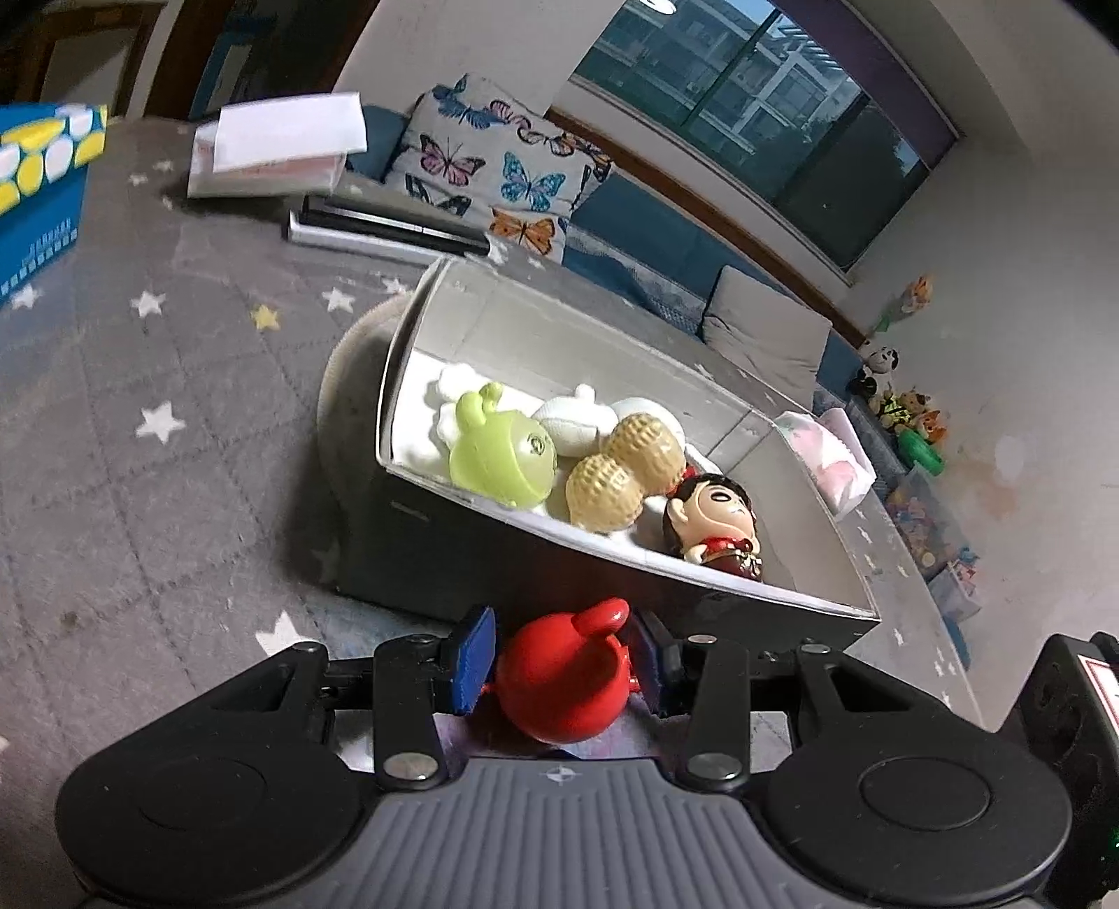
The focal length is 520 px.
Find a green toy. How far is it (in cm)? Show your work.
Pixel: (501, 448)
Edges: (453, 440), (555, 451)
Size in pixels = √((555 - 453)² + (451 - 440)²) = 103 px
True size ≈ 4.3 cm
Depth = focal length × true size / size in pixels = 520 × 4.3 / 103 = 21.7 cm
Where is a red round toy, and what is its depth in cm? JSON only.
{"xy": [564, 682], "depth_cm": 15.4}
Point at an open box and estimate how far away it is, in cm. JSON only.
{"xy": [455, 511], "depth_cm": 14.7}
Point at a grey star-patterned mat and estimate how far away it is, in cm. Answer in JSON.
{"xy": [140, 420], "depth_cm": 16.6}
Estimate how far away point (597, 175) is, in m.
1.457
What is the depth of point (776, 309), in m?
1.839
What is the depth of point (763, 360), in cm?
190.0
